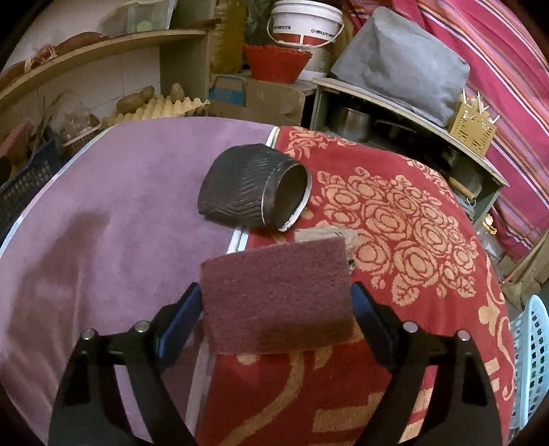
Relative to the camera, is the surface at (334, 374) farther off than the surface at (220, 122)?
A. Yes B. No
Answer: B. No
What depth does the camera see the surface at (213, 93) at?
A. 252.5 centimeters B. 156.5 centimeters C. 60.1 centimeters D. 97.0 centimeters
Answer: C. 60.1 centimeters
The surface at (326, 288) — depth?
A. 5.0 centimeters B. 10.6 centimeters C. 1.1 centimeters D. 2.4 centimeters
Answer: B. 10.6 centimeters
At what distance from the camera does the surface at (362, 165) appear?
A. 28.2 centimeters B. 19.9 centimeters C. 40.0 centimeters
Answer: A. 28.2 centimeters
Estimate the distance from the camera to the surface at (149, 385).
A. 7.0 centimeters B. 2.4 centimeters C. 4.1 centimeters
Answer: C. 4.1 centimeters
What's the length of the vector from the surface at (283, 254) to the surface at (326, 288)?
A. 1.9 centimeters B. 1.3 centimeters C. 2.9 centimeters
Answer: C. 2.9 centimeters
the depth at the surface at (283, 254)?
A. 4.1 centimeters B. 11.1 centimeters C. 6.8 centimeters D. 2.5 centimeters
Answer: B. 11.1 centimeters
